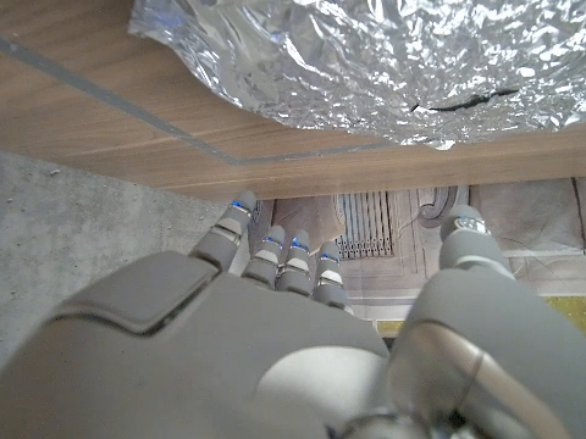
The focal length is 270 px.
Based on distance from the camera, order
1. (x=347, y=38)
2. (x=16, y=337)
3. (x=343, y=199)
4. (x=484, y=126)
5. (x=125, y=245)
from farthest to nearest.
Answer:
1. (x=343, y=199)
2. (x=125, y=245)
3. (x=16, y=337)
4. (x=484, y=126)
5. (x=347, y=38)

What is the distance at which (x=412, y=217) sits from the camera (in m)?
0.530

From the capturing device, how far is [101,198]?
1.429 ft

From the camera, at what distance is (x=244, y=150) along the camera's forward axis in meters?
0.323

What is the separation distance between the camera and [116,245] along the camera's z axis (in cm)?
45.2

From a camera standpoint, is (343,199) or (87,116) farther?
(343,199)

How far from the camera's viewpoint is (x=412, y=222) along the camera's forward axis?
52.9cm

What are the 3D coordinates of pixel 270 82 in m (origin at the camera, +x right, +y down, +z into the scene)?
(-0.012, -0.074, 0.162)

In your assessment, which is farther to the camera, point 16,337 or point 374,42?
point 16,337

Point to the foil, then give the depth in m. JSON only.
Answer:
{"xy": [432, 61], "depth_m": 0.139}

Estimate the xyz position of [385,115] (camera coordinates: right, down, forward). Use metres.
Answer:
(0.066, -0.068, 0.190)

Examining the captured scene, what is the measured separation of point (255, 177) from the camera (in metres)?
0.438

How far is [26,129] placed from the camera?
278 mm

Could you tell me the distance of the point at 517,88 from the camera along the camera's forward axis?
0.162 m

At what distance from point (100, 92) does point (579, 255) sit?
659 mm

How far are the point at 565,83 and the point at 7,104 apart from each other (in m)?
0.396

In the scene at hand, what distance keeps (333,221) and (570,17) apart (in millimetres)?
475

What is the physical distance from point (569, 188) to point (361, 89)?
20.05 inches
